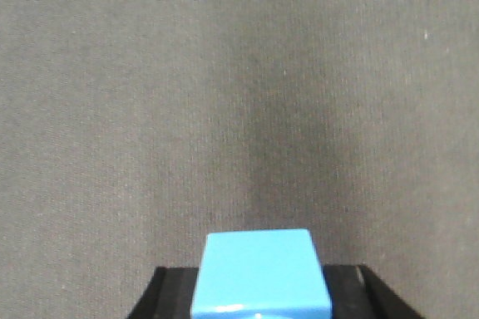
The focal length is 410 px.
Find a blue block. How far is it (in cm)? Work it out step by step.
Pixel: (261, 311)
Edge pixels: (191, 314), (331, 314)
Size in pixels = 331 − 191 = 140 px
Real size ≈ 2.7 cm
Distance from the camera = focal length × real size ÷ size in pixels = 410 × 2.7 ÷ 140 = 7.9 cm
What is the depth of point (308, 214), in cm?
26.2
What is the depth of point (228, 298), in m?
0.082
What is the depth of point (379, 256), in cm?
25.4
